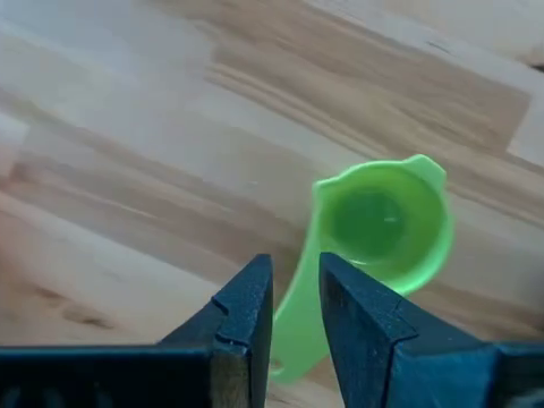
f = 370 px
how far away is the spot at pixel [441, 149] from the green cup at [382, 227]
Answer in m.
~0.057 m
Who's farther from the camera here, the spot at pixel [541, 387] or the spot at pixel [90, 181]?
The spot at pixel [90, 181]
From where this photo was taken, how far away is the green cup at [382, 227] (m)?
~0.192 m
